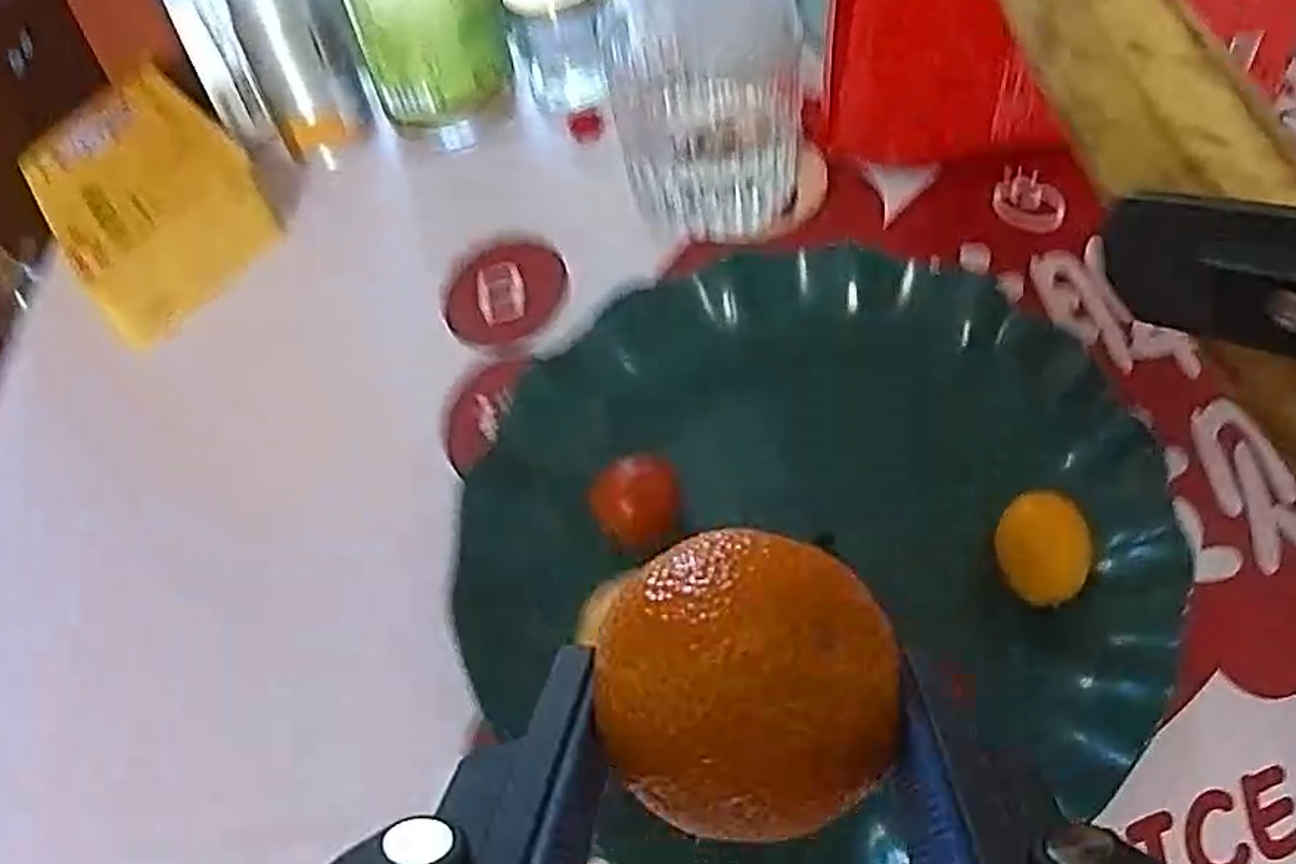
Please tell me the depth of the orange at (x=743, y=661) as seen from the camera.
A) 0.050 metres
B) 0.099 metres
B
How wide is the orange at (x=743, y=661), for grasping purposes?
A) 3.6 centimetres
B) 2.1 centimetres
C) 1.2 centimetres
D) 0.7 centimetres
A
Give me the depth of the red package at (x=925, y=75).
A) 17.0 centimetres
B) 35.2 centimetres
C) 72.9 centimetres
B
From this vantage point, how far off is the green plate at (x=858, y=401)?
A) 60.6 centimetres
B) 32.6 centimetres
B
